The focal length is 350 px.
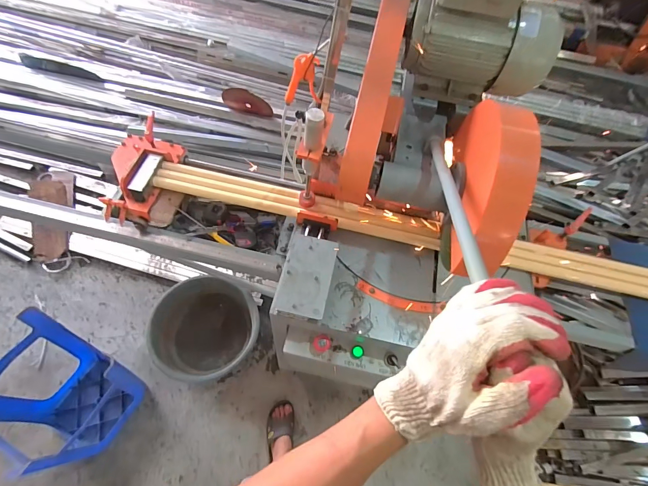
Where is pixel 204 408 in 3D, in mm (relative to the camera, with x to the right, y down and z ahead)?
(-458, 636, 1345)

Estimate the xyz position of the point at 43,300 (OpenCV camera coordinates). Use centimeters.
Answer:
(-122.8, 25.3, 153.7)

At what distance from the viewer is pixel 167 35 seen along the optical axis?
2323 millimetres

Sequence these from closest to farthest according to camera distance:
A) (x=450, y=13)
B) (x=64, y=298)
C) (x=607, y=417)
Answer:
(x=450, y=13), (x=607, y=417), (x=64, y=298)

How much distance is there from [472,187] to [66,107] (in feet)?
7.601

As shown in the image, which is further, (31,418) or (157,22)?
(157,22)

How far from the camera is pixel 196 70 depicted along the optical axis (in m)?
2.193

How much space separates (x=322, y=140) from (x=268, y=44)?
5.256ft

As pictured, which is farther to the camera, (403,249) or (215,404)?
(215,404)

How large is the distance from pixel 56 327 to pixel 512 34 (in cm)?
150.4

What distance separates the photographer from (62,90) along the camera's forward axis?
6.887ft

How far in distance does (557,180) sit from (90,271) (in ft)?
7.609

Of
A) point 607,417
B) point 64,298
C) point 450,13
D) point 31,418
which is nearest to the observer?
point 450,13

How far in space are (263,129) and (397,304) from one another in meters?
1.363

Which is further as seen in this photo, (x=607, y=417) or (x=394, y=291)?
(x=607, y=417)

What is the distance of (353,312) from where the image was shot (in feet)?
2.678

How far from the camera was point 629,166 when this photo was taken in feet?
6.036

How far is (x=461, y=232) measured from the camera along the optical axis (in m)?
0.467

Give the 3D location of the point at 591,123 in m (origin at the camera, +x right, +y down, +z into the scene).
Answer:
(1.598, -0.715, 2.092)

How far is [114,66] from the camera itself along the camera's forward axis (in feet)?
7.381

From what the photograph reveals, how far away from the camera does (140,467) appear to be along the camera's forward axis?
3.991 feet

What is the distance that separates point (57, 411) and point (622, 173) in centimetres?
275.4

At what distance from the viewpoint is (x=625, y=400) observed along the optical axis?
1407 mm
